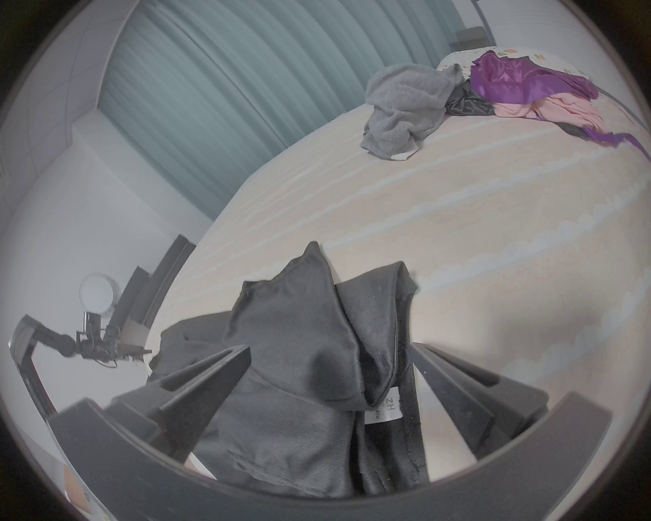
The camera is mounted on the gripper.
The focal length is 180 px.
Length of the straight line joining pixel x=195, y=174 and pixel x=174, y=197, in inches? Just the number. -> 19.0
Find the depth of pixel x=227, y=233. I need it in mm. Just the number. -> 548
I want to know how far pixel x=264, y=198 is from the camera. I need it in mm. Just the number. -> 513
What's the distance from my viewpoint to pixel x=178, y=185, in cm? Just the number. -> 180.1
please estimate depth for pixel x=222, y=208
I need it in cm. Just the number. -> 207.0
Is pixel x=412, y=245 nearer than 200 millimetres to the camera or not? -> Yes
